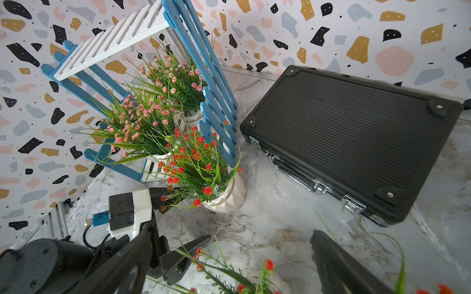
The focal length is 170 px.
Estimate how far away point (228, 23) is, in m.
0.48
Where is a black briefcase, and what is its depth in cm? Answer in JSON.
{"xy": [354, 136], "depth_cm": 27.3}
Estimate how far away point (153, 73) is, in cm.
34.1
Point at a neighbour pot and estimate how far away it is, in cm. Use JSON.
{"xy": [226, 204], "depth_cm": 30.6}
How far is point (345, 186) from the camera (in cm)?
24.5
